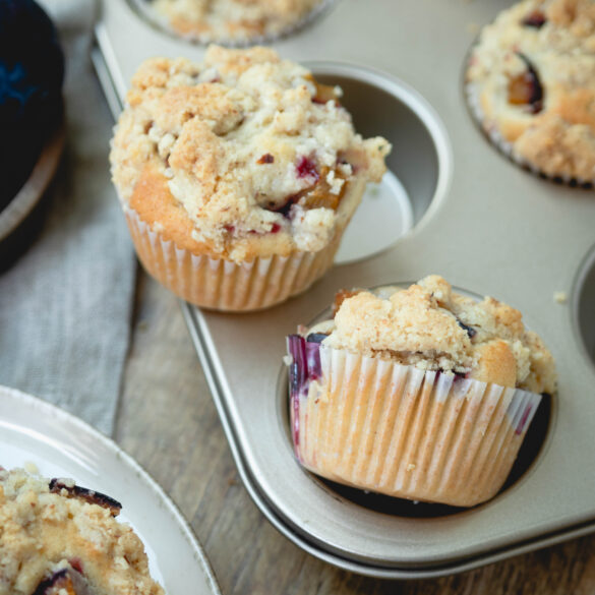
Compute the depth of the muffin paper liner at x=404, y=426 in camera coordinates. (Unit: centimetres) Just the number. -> 24.9
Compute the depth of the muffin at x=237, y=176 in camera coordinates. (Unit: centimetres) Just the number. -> 25.8
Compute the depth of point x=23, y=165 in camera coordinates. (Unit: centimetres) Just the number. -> 31.2
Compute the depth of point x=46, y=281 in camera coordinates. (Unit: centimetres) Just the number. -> 32.3
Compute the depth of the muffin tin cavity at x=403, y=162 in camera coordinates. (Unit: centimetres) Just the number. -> 35.1
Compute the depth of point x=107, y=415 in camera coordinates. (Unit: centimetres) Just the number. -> 30.2
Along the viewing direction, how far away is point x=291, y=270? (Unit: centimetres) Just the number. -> 27.3
